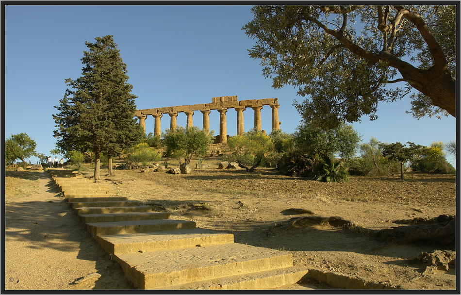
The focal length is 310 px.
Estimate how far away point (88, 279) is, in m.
3.740
